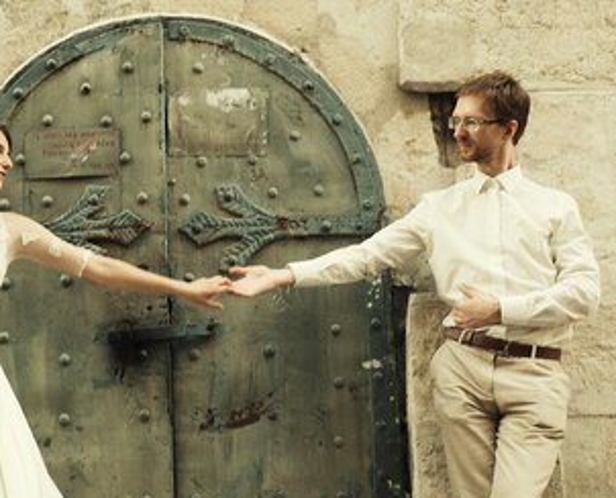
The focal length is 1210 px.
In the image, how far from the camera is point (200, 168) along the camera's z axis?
414 cm

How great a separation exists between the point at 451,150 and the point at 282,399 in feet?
3.41

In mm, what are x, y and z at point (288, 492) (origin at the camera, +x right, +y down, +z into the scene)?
(-64, 812, 4004)

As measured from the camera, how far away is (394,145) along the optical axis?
13.7 ft

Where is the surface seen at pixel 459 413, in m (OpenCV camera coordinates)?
(0.45, 0.48, 3.54)

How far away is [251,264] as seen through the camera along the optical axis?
4094 mm

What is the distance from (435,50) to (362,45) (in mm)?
258

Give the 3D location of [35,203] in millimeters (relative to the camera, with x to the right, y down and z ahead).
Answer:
(-924, -155, 4107)

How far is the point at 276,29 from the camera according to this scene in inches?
167

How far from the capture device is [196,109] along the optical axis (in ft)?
13.7

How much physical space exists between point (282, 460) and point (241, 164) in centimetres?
101

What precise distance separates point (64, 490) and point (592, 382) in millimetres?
1792

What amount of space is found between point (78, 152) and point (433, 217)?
4.11 feet

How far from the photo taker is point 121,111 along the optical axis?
13.7 ft

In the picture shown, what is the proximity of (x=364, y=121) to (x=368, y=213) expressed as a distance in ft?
1.09

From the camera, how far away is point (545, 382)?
3.51 metres

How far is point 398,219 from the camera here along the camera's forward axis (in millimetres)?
4115

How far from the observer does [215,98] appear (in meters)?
4.19
